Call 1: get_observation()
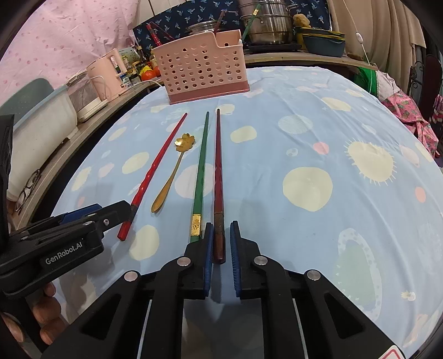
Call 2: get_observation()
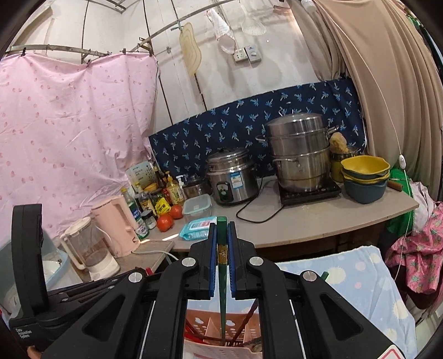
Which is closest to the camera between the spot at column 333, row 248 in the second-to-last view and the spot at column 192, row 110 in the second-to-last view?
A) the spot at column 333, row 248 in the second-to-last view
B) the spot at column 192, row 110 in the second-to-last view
A
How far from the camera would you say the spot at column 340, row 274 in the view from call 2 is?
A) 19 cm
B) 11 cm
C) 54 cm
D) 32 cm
D
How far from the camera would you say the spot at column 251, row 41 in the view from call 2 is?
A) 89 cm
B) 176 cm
A
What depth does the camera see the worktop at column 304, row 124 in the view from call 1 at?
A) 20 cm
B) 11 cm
A
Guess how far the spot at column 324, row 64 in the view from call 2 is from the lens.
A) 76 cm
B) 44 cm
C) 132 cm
A
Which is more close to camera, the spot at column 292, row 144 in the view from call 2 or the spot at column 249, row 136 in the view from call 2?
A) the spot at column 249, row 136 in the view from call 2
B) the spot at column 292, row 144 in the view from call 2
B
